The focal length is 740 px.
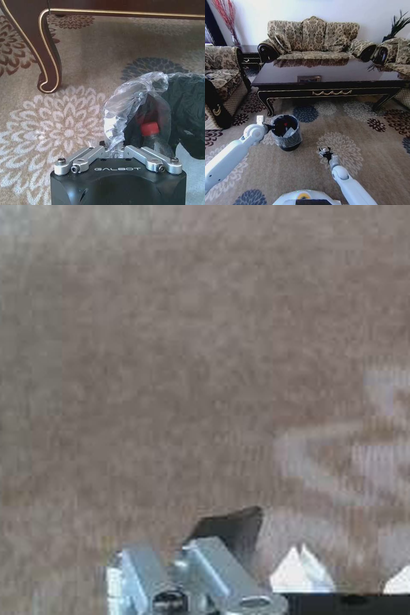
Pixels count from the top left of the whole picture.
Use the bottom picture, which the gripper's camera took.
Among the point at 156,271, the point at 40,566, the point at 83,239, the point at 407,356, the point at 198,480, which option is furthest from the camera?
the point at 83,239

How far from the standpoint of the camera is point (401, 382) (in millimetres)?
330

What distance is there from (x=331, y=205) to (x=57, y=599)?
0.321 meters

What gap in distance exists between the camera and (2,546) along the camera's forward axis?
29.0cm

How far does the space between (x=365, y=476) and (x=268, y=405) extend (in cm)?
6.1

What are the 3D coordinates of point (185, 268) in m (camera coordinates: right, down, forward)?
(-0.011, -0.083, 0.435)

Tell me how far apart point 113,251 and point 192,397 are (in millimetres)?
154

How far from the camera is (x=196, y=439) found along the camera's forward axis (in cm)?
32.1

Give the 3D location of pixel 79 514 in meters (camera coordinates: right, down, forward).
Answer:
(-0.046, 0.039, 0.296)

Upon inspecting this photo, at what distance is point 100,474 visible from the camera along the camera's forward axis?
312mm

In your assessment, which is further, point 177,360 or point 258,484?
point 177,360

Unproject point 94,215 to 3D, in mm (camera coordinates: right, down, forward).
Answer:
(-71, -128, 500)

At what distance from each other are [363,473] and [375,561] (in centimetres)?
4.3

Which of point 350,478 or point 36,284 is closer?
point 350,478

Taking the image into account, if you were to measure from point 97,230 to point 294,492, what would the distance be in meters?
0.262

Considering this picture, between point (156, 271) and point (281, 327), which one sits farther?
point (156, 271)

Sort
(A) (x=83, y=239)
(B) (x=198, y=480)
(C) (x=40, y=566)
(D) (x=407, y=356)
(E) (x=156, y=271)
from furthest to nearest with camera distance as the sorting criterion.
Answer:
(A) (x=83, y=239), (E) (x=156, y=271), (D) (x=407, y=356), (B) (x=198, y=480), (C) (x=40, y=566)

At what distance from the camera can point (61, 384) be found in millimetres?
361

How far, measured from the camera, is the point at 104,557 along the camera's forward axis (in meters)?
0.284

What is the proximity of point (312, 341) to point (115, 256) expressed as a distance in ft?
0.488

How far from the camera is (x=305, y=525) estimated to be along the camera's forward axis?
10.89 inches

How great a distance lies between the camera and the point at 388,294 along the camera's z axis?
392 millimetres

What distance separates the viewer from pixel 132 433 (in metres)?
0.328
